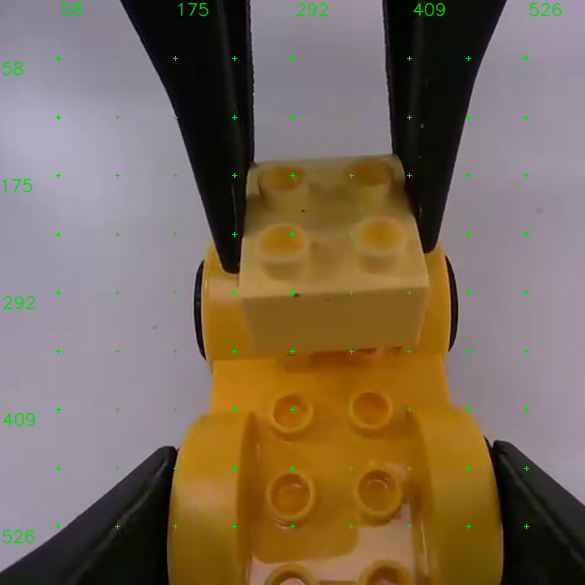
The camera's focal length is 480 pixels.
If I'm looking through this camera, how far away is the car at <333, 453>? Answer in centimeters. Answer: 9 cm
